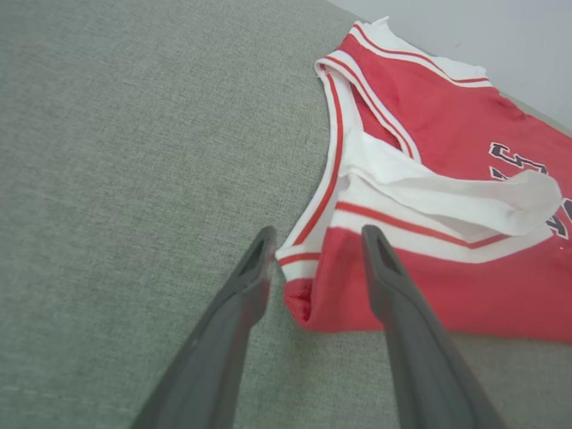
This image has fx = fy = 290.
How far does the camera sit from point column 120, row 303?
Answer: approx. 11.0 centimeters
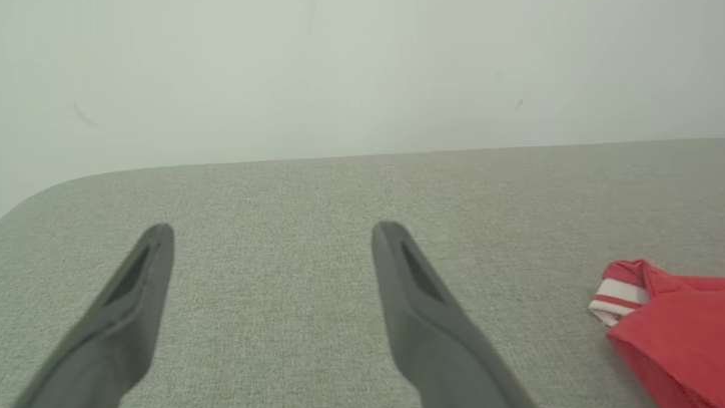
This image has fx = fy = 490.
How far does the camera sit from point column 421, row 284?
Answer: approx. 9.6 centimeters
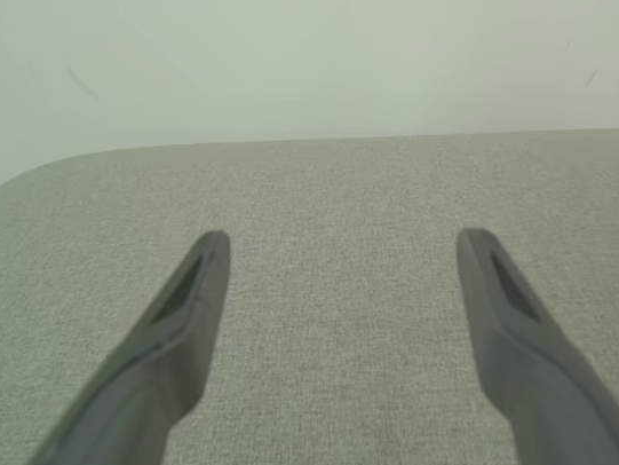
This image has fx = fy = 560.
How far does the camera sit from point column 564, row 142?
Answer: approx. 43.8 centimeters
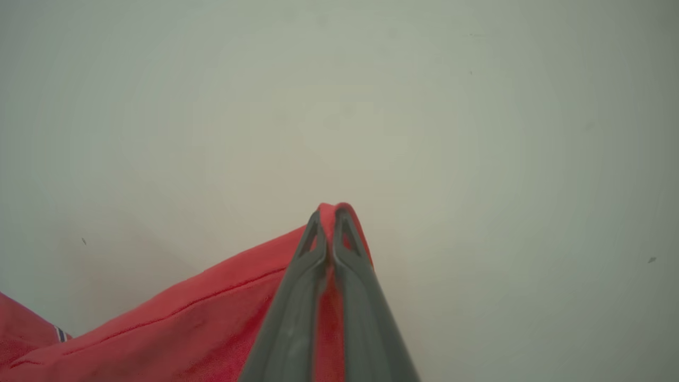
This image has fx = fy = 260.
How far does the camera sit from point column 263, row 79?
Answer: approx. 29.9 centimeters
